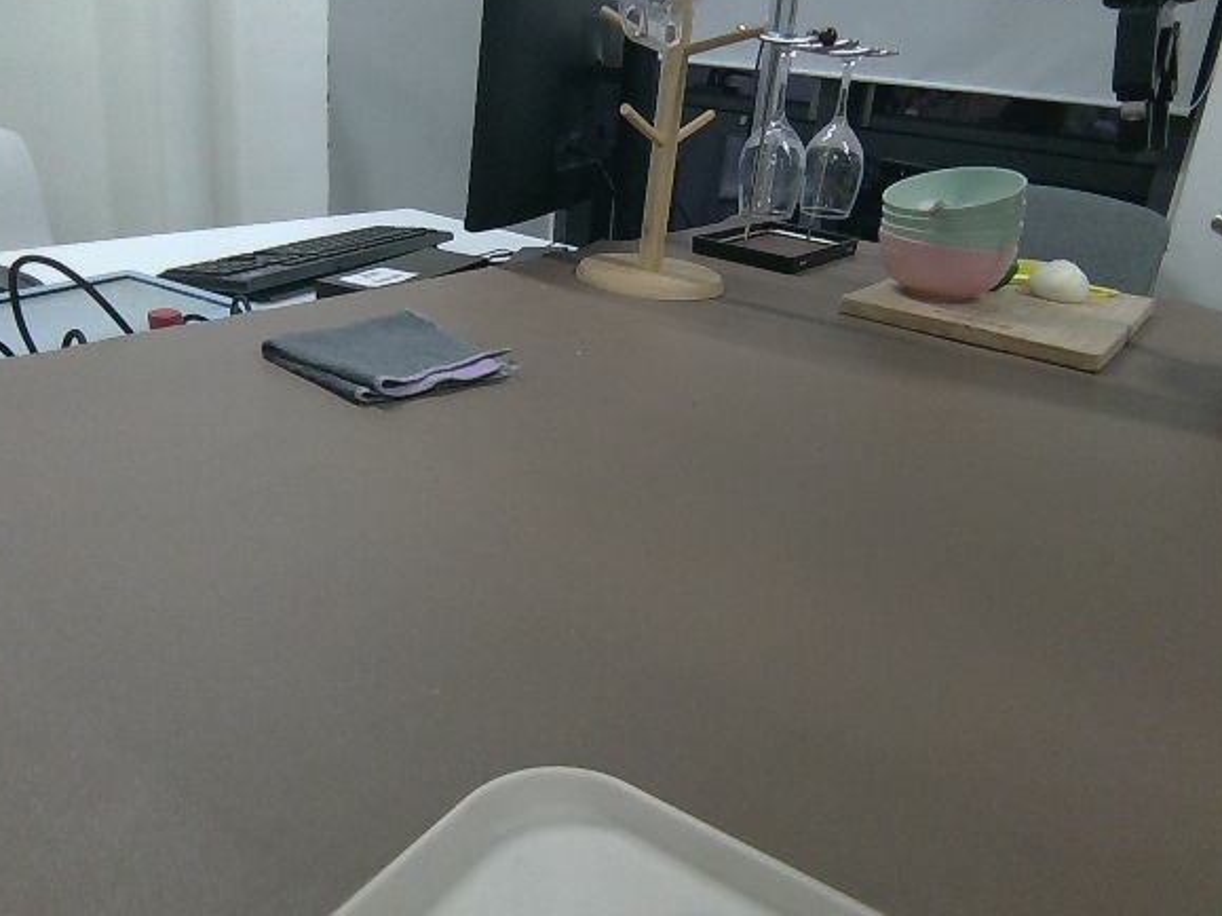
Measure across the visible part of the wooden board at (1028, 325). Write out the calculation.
Real span ≈ 27.1 cm
Endpoints: (842, 311), (1132, 334)
Apparent span = sqrt((1132 - 842)^2 + (334 - 311)^2) = 291 px
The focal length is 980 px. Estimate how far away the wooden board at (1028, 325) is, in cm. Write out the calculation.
Distance = focal length * real span / apparent span = 980 * 27.1 / 291 = 91.3 cm
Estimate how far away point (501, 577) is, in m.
0.42
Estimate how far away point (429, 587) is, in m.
0.41
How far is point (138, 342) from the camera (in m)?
0.65
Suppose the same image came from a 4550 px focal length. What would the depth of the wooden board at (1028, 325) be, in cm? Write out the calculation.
Distance = focal length * real span / apparent span = 4550 * 27.1 / 291 = 423.7 cm
